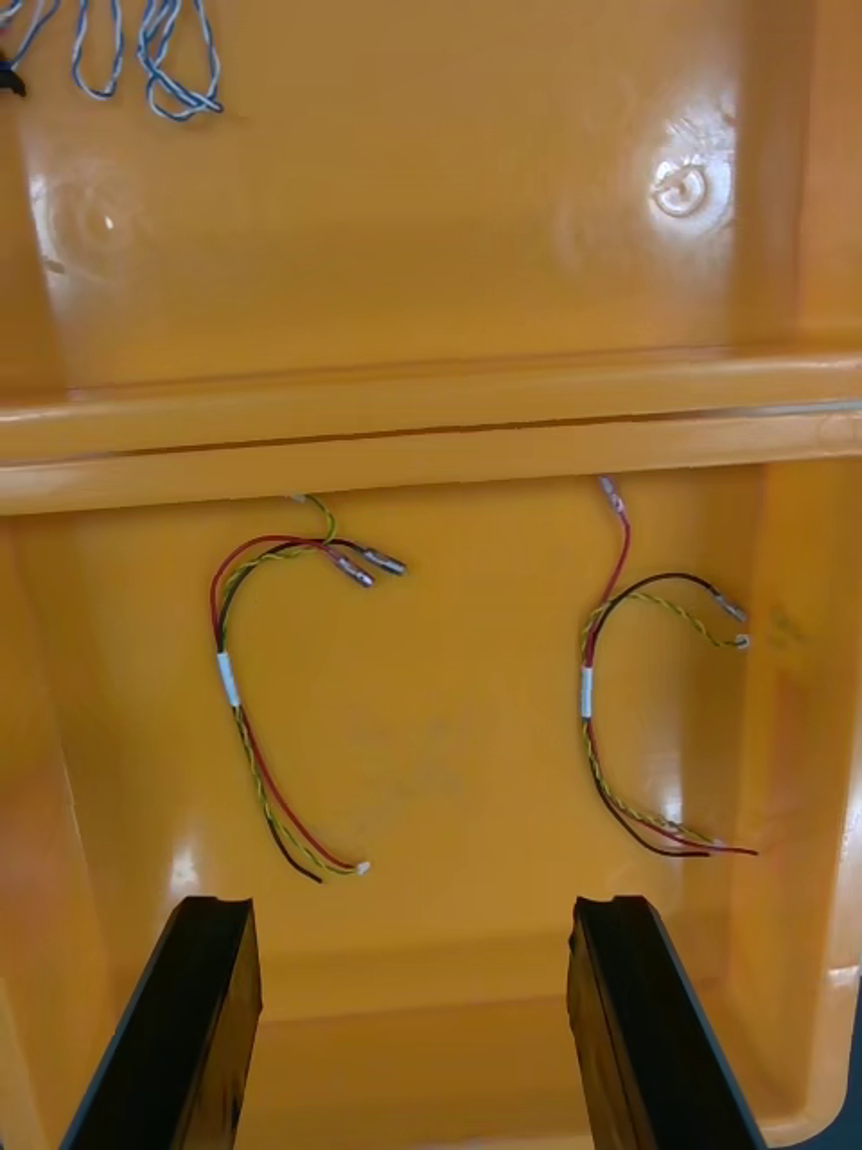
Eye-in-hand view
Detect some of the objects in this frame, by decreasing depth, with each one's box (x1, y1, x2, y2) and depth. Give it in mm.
- red black yellow wire: [580, 476, 758, 859]; 331 mm
- red black yellow wire: [210, 496, 406, 884]; 313 mm
- yellow plastic bin: [0, 0, 862, 1150]; 259 mm
- blue white cable: [136, 0, 223, 122]; 235 mm
- blue white cable: [72, 0, 126, 101]; 230 mm

